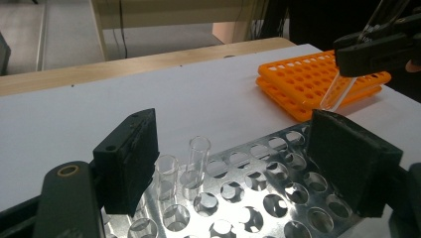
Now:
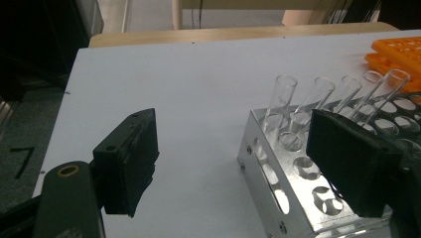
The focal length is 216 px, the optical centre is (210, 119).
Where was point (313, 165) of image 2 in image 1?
out of view
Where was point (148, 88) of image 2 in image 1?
out of view
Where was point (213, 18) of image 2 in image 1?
[144, 34]
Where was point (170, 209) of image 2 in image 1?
out of view
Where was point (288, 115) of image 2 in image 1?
hidden
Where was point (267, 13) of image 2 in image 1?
[197, 26]
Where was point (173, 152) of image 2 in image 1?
out of view
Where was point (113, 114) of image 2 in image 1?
out of view
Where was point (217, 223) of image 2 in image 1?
out of view
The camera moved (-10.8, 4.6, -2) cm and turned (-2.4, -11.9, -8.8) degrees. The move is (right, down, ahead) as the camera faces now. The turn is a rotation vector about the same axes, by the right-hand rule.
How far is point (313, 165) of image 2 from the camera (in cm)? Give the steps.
In image 1: out of view, so can't triangulate
Depth by eye: about 15.1 cm
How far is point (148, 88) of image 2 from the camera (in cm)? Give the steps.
In image 1: out of view, so can't triangulate
Depth by eye: about 31.1 cm
